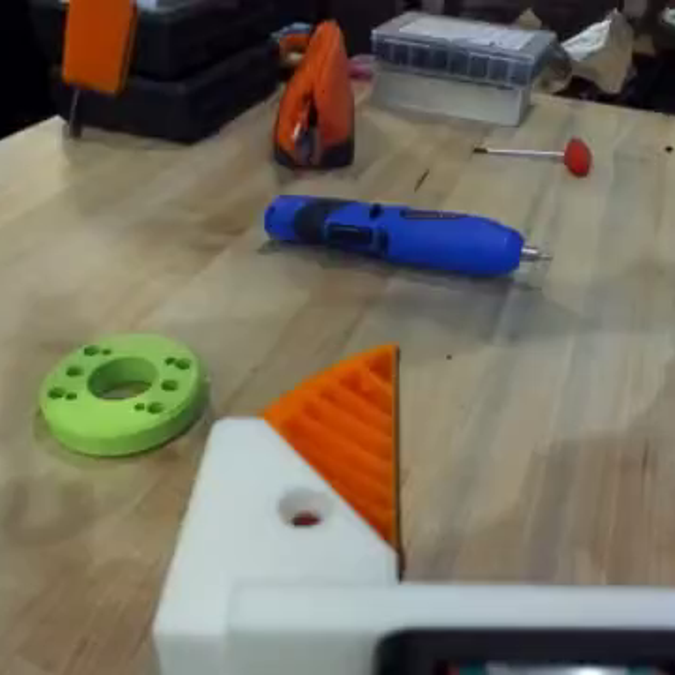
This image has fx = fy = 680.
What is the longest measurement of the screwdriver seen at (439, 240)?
9.2 inches
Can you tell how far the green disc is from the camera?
16.2 inches
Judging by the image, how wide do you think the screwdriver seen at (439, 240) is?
1.6 inches
